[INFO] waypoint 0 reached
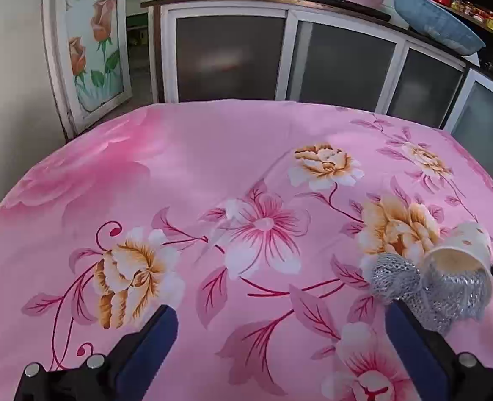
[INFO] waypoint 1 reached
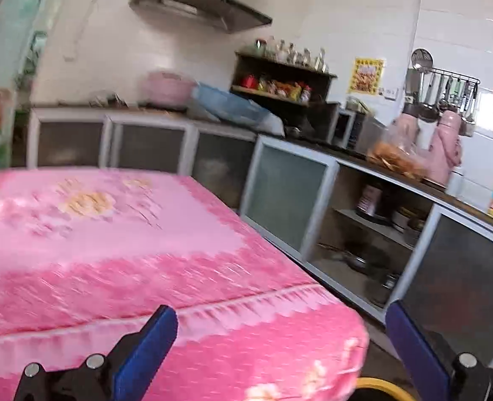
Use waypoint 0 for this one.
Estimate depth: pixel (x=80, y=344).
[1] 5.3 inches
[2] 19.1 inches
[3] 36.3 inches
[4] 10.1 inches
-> 1
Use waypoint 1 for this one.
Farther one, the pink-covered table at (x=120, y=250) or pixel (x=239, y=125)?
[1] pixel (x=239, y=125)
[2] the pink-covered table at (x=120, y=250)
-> 1
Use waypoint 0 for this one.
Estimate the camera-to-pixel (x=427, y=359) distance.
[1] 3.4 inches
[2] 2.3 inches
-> 2
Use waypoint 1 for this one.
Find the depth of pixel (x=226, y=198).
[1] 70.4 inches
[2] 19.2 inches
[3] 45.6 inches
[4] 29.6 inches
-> 1
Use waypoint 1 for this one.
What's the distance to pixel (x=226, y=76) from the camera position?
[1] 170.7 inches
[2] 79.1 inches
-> 2
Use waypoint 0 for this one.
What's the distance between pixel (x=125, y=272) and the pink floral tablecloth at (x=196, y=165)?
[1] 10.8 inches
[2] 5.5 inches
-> 2
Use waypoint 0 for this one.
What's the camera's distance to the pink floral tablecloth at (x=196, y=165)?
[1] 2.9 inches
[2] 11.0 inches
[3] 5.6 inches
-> 2
